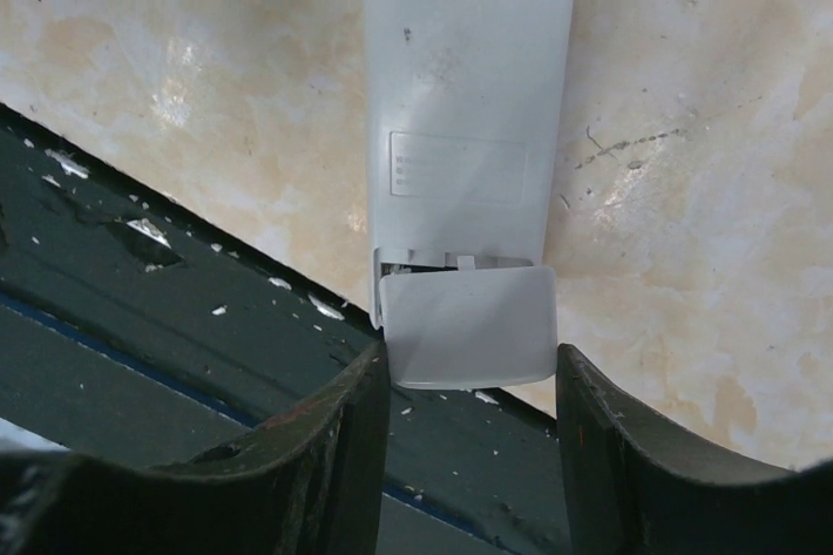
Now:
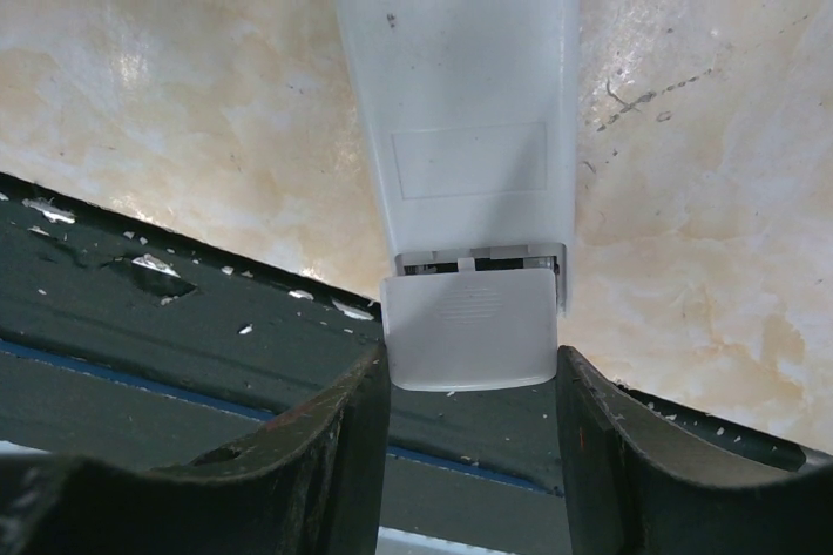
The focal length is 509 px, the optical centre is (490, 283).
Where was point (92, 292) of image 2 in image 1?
[82, 248]
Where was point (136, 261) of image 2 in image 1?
[133, 224]
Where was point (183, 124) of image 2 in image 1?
[209, 104]
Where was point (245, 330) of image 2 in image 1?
[218, 311]
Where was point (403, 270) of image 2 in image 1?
[379, 267]
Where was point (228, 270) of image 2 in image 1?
[216, 247]
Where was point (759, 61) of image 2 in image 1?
[720, 129]
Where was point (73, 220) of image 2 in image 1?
[86, 175]
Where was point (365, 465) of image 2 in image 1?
on the gripper
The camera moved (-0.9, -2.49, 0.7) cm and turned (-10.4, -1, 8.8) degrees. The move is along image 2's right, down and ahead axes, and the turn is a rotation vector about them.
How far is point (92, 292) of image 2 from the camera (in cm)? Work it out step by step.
Match in image 1: (82, 248)
Lens distortion: small
Corrected for the turn = (82, 248) rotated by (10.4, 1, -8.8) degrees = (82, 218)
Parallax in y = 218 - 292 = -74 px
Pixels from centre = 218 - 283 = -65 px
Depth = (focal length * move down - pixels from centre * move ahead) / parallax = (509 * (-2.49) - (-65) * 0.7) / (-74) = (-1267.41 - (-45.5)) / (-74) = -1221.91 / (-74) = 16.5 cm
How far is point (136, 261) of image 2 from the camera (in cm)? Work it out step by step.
Match in image 1: (133, 224)
Lens distortion: small
Corrected for the turn = (133, 224) rotated by (10.4, 1, -8.8) degrees = (124, 186)
Parallax in y = 186 - 261 = -75 px
Pixels from centre = 186 - 283 = -97 px
Depth = (focal length * move down - pixels from centre * move ahead) / parallax = (509 * (-2.49) - (-97) * 0.7) / (-75) = (-1267.41 - (-67.9)) / (-75) = -1199.51 / (-75) = 16.0 cm
